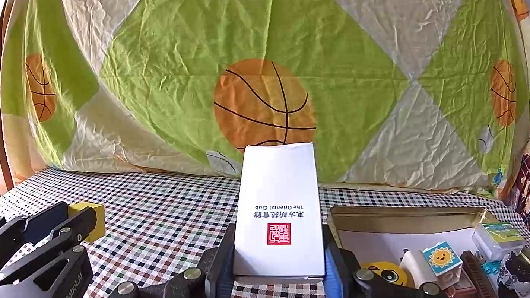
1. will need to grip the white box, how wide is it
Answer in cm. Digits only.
4.0
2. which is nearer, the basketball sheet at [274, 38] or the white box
white box
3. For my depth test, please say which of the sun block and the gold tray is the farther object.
gold tray
